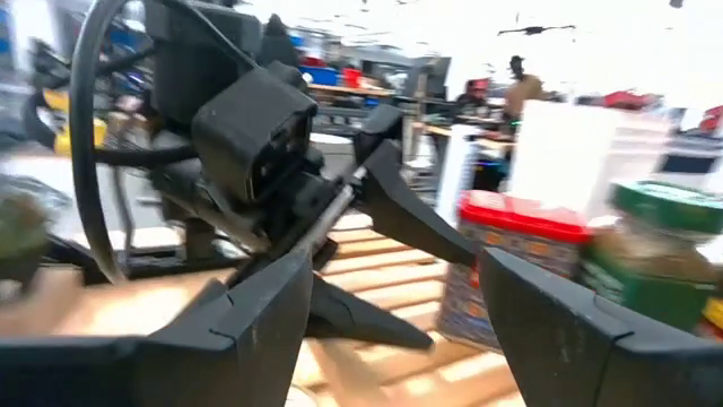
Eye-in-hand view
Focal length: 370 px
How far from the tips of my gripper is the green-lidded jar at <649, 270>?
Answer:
Approx. 11.5 centimetres.
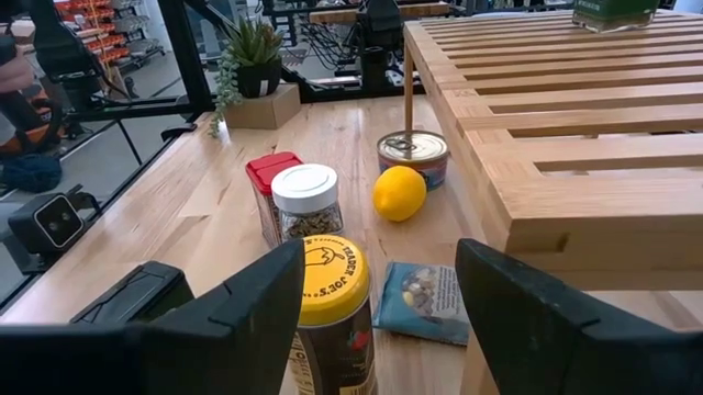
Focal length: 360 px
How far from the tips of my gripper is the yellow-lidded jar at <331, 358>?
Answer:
Approx. 8.5 centimetres.
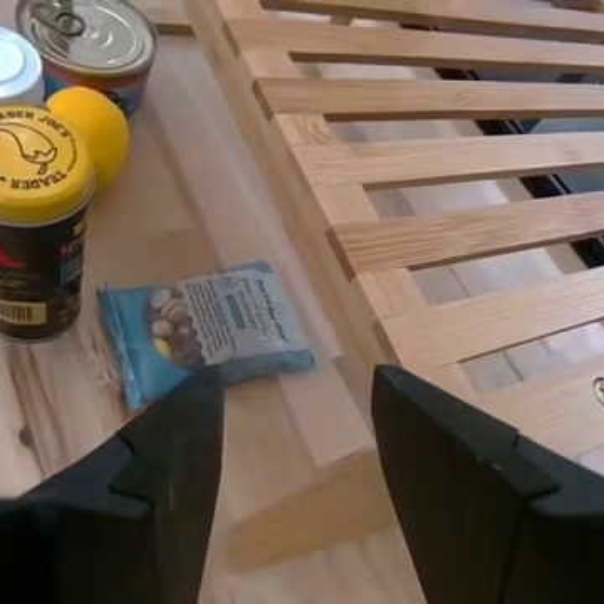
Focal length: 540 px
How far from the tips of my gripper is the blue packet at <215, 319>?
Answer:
Approx. 17.7 centimetres.
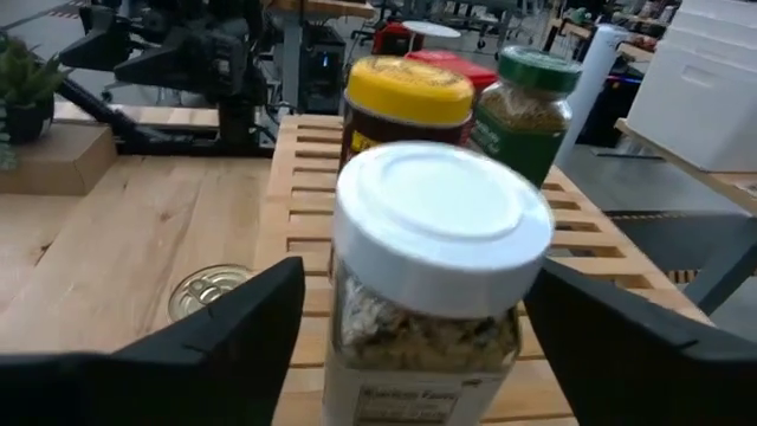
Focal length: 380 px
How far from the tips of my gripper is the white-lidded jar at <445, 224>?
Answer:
Approx. 4.5 centimetres.
